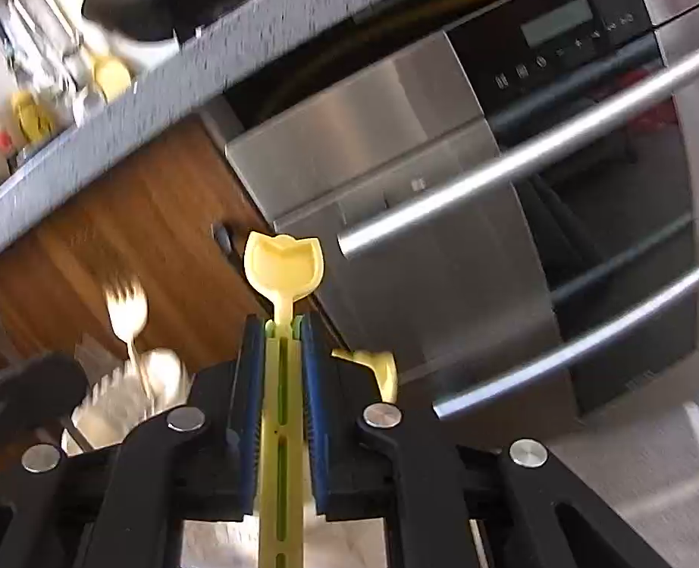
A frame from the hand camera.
[request] Ranking pixel (x=26, y=221) and pixel (x=96, y=287) by distance from the camera, which comes out farther?
[reply] pixel (x=96, y=287)
[request] Depth of pixel (x=631, y=273) from the viewer?
[reply] ~0.430 m
[request] Could you estimate how far pixel (x=547, y=102) is from the camera?
[reply] ~0.339 m
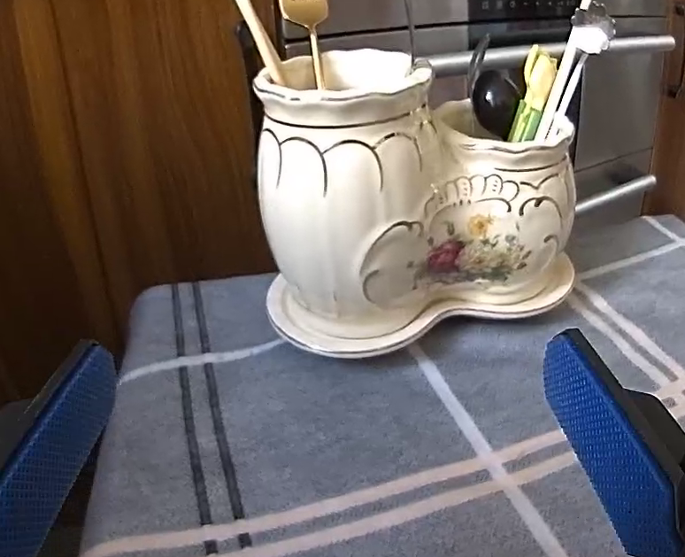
[request] Ranking pixel (x=405, y=462) and pixel (x=347, y=542) by distance from the camera, which comes out farther?
[reply] pixel (x=405, y=462)
[request] Depth of pixel (x=516, y=259) from the viewer?
[reply] ~0.273 m
[request] Could you estimate how far pixel (x=451, y=374) is from the camera?
[reply] ~0.289 m
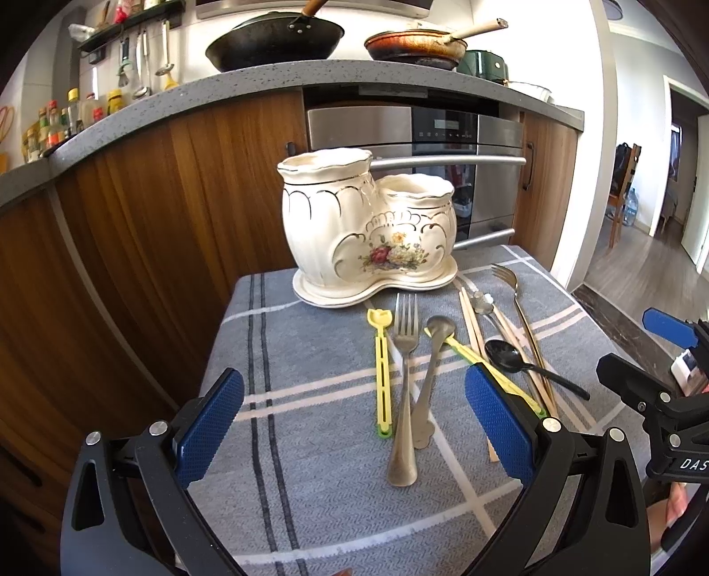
[request] Ranking pixel (x=384, y=334) and pixel (x=126, y=261) by distance from the camera, which comes out farther?
[reply] pixel (x=126, y=261)
[request] Depth of pixel (x=302, y=288) from the viewer?
[reply] ~0.287 m
[request] Could you estimate how far pixel (x=470, y=231) is from the camera?
[reply] ~0.665 m
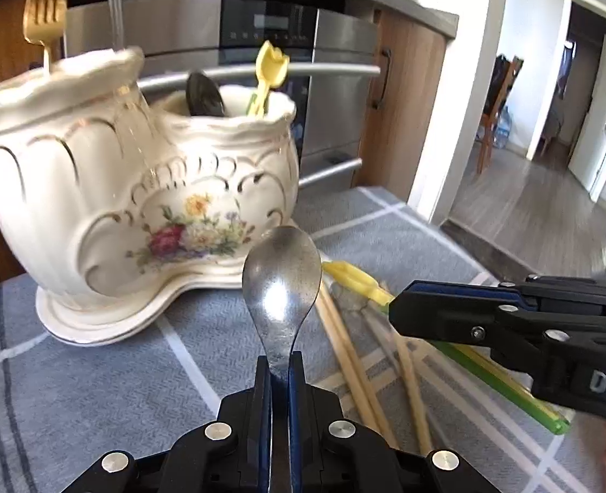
[request] Ranking pixel (x=521, y=107) and pixel (x=137, y=52) by distance from the camera, which comes out farther?
[reply] pixel (x=521, y=107)
[request] Depth of pixel (x=201, y=215) from the viewer?
[reply] ~0.159 m
[request] Could you estimate how far pixel (x=530, y=194) is from the camera?
[reply] ~1.967 m
